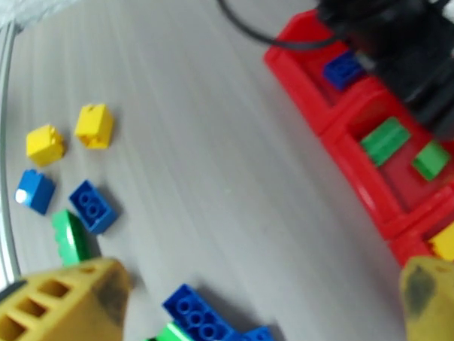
<question>Viewing this photo on a small screen that starts at the top and scrolls down, which of the small yellow brick at (44, 141) or the long green brick at (69, 233) comes into view first?</question>
<answer>the small yellow brick</answer>
<question>A pointer held at the blue brick at (191, 312) should indicate the long green brick at (69, 233). Which way in the image does it aim horizontally, left or right?</question>
<answer>left</answer>
<question>If a tool sits on the left side of the blue brick at (191, 312) in the camera's view and pushes it sideways, will the blue brick at (191, 312) move away from the gripper?</question>
<answer>no</answer>
<question>Seen from the wrist camera, if the arm fetches the small yellow brick at (44, 141) and brings it back to the gripper's starting point, is the trip back a move to the left?</question>
<answer>no</answer>
<question>Viewing this photo on a small screen that starts at the top and scrolls down, which of the small yellow brick at (44, 141) or the long green brick at (69, 233) comes into view first?</question>
<answer>the small yellow brick</answer>
<question>If I tell the robot to shift its gripper leftward in the camera frame, will that help it reach the small yellow brick at (44, 141)?</question>
<answer>yes</answer>
